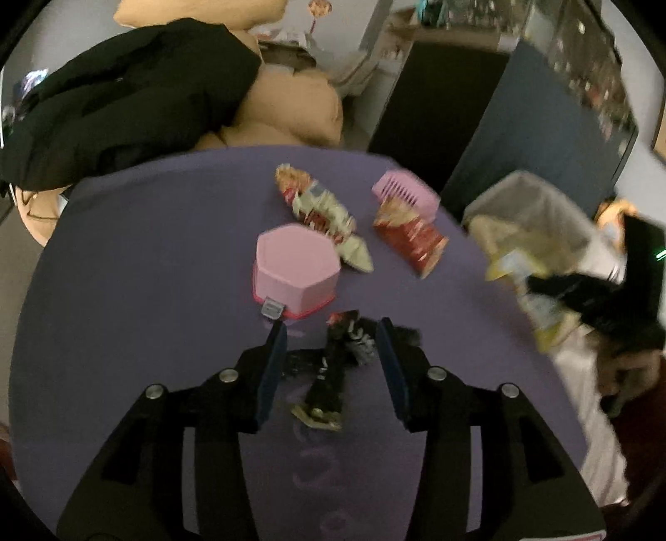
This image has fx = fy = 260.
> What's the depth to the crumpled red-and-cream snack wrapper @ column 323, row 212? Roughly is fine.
Roughly 24 centimetres
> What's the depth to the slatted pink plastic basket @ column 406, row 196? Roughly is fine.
Roughly 30 centimetres
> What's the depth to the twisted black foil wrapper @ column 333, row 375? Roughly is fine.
Roughly 13 centimetres
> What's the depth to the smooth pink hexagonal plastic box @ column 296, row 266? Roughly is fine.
Roughly 17 centimetres
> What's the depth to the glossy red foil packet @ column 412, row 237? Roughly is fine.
Roughly 24 centimetres
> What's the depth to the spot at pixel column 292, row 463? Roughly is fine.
Roughly 11 centimetres
